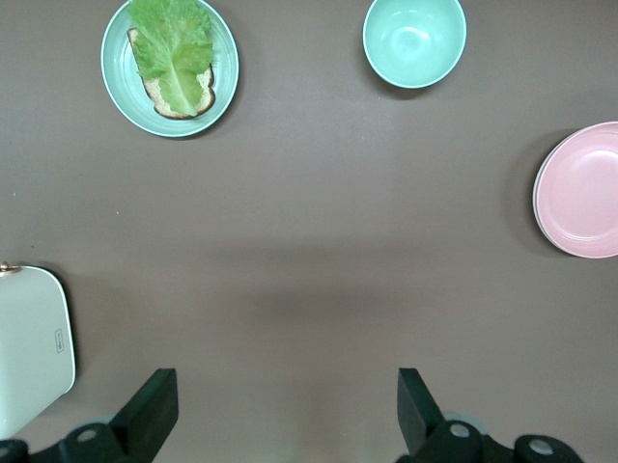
[request] Quick one: depth of point x=260, y=24? Measure in inches. Number only.
[reply] 21.1
[request] What is the depth value of the pink plate? Measure in inches. Number only.
[reply] 21.7
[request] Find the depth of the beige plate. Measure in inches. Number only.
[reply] no beige plate in this image
